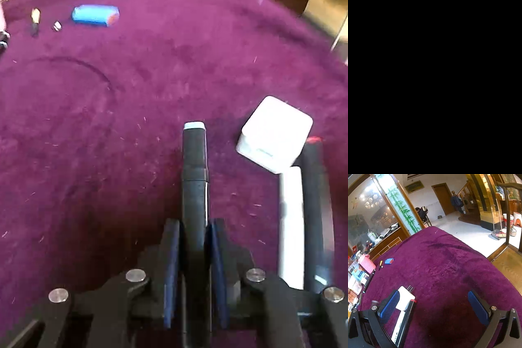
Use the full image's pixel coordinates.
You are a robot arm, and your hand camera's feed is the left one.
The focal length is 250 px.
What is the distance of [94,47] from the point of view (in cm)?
27.7

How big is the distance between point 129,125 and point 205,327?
0.166 metres

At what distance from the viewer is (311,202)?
163 mm

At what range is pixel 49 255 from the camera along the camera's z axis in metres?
0.152

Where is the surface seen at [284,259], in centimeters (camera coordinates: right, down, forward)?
(7.0, 5.7, 14.8)

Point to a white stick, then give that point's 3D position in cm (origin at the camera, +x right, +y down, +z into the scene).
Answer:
(292,220), at (8.1, 3.3, 15.9)

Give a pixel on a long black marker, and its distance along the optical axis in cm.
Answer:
[194, 170], 12.4 cm

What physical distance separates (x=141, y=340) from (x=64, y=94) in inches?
8.84

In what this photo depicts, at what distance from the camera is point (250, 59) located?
0.269m

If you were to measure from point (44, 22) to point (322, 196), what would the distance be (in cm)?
45.0

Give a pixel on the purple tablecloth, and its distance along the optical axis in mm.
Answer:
(115, 113), 219 mm

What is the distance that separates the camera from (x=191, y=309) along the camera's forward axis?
9.7 cm

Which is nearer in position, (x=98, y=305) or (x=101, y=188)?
(x=98, y=305)

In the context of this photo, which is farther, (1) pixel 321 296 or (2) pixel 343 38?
(2) pixel 343 38

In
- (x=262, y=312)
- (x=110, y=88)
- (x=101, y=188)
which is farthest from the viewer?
(x=110, y=88)

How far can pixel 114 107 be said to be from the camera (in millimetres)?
222

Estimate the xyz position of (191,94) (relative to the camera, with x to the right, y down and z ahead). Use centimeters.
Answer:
(1.6, -7.6, 23.3)

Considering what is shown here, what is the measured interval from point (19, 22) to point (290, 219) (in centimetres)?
50.4

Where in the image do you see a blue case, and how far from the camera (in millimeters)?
(95, 16), 303 millimeters

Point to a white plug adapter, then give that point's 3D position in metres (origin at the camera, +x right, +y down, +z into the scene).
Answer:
(274, 139), at (0.075, -0.025, 0.177)

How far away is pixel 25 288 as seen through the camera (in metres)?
0.139

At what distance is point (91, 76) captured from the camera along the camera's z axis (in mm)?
246
